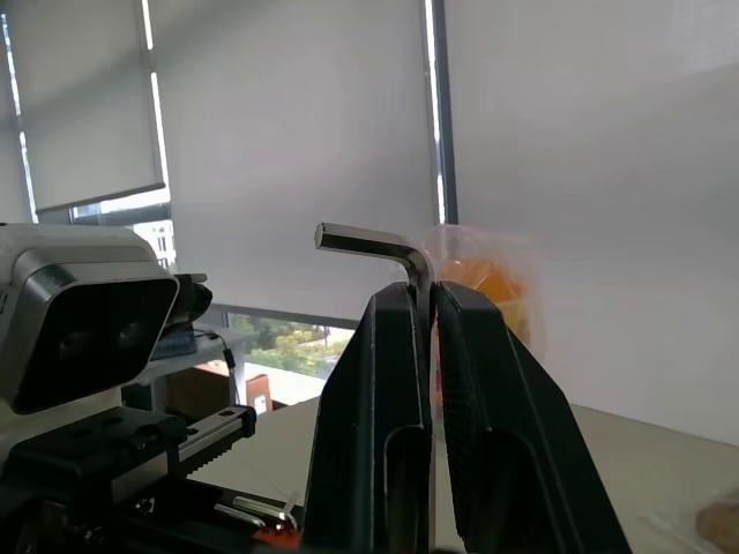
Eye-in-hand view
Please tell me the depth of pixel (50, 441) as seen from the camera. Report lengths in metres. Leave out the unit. 0.125
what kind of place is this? It's an indoor room with large windows mostly covered by pale roller blinds.
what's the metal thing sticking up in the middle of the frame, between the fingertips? an L-shaped hex key
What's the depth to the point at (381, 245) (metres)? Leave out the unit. 0.095
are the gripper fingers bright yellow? No, they're black.
